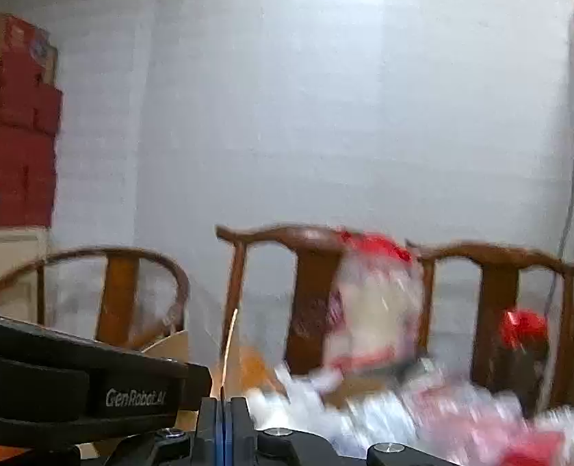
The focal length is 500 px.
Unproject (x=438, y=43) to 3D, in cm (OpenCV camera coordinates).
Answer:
(45.7, -56.4, 140.7)

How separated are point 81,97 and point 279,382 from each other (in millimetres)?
1540

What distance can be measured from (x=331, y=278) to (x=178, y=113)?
32.10 inches

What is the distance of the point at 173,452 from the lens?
8.9cm

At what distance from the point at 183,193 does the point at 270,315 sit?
473 millimetres

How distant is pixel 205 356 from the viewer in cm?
156.4

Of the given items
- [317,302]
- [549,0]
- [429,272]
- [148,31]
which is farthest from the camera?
[148,31]

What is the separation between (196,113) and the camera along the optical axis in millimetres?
1582

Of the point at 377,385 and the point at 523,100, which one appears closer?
the point at 377,385

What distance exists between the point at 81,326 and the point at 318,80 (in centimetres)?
113.2

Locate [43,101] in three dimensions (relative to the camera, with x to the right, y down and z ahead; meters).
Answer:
(-0.833, -0.479, 1.612)

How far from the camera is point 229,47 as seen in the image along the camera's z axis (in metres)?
1.54

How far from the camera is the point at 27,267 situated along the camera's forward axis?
1454mm

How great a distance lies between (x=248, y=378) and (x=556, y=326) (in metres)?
1.18

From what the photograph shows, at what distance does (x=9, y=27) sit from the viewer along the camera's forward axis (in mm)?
1408

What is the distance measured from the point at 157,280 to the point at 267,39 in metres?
0.82

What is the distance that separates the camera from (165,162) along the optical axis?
161.9cm

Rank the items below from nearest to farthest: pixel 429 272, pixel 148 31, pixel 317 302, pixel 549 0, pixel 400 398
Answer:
pixel 400 398, pixel 317 302, pixel 429 272, pixel 549 0, pixel 148 31

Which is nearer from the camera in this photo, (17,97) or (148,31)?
(17,97)

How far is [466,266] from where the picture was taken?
1396mm

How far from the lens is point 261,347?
4.994 ft

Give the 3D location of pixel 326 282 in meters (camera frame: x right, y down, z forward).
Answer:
(0.087, 0.107, 1.114)

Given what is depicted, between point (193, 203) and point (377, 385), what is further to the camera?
point (193, 203)
